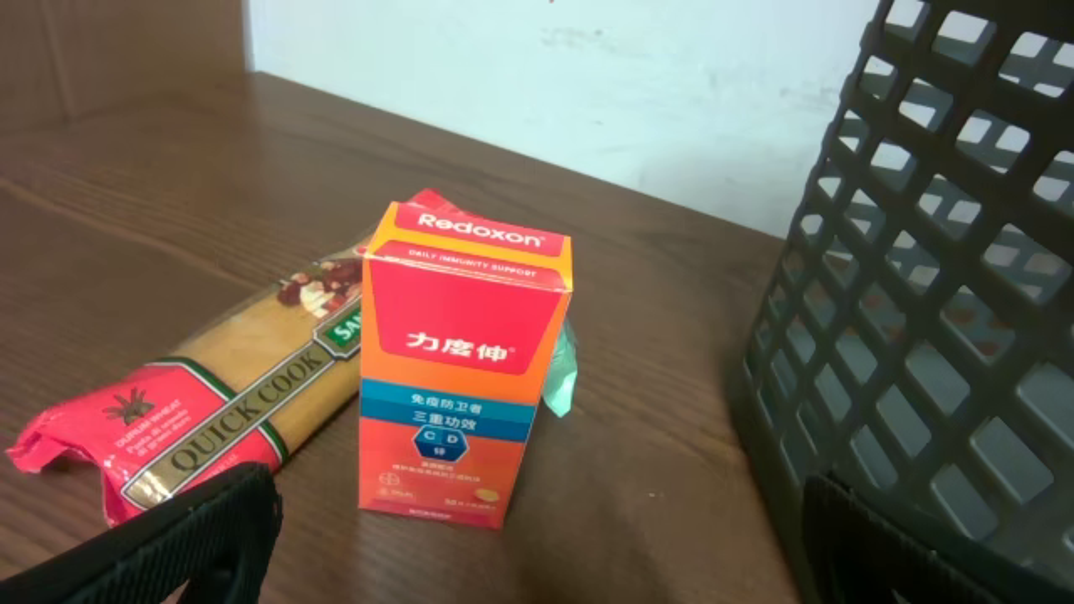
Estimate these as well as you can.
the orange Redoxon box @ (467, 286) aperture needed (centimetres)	6.5
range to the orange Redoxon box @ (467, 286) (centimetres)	17.7
